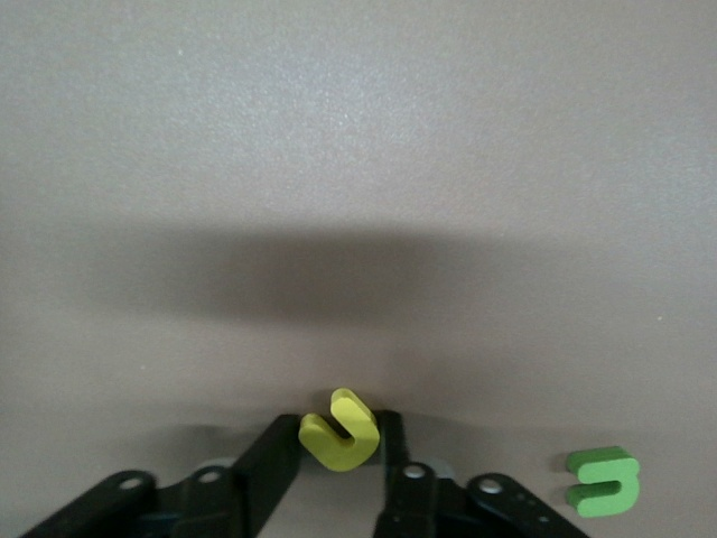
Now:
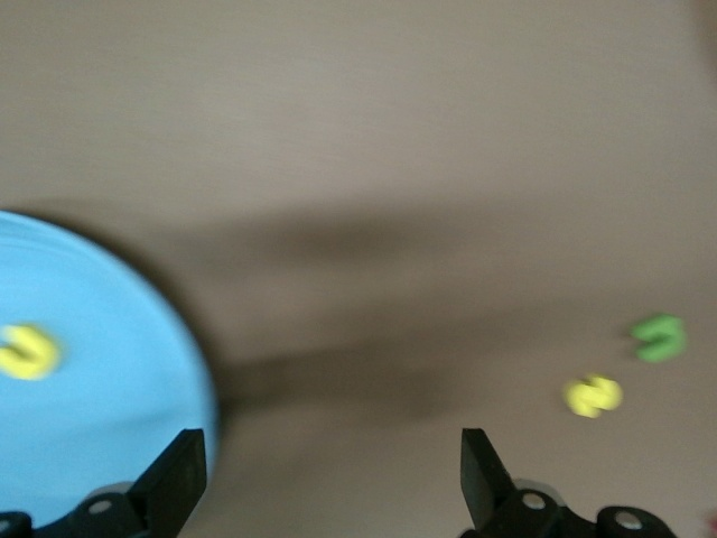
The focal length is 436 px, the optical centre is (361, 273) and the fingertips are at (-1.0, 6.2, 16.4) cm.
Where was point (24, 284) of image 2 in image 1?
out of view
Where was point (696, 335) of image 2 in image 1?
[649, 492]
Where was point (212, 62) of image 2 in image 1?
out of view
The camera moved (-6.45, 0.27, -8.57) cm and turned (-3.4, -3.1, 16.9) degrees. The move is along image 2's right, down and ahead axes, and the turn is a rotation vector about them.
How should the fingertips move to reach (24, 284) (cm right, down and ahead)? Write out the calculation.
In image 1: out of view, so can't triangulate
Depth ≈ 20.2 cm
Right of the camera ≈ -15.9 cm
Down from the camera ≈ 0.5 cm
Offset = (right, down, depth) - fingertips = (-15.9, 0.5, 20.2) - (-1.0, 6.2, 16.4) = (-14.9, -5.7, 3.8) cm
Between the fingers? no
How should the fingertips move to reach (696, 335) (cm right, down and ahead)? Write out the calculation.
In image 1: (649, 492)
Lens distortion: small
Without the rotation = (649, 492) rotated by (3.4, 3.1, -16.9) degrees = (726, 372)
Disparity in y = 372 - 335 = 37 px
Pixels from centre = 372 - 273 = 99 px
Depth = (focal length * move down - pixels from centre * move ahead) / disparity = (436 * 0.27 - 99 * (-8.57)) / 37 = (117.72 - (-848.43)) / 37 = 966.15 / 37 = 26.1 cm
Right of the camera ≈ 20.3 cm
Down from the camera ≈ 3.7 cm
Offset = (right, down, depth) - fingertips = (20.3, 3.7, 26.1) - (-1.0, 6.2, 16.4) = (21.3, -2.5, 9.7) cm
Between the fingers? no
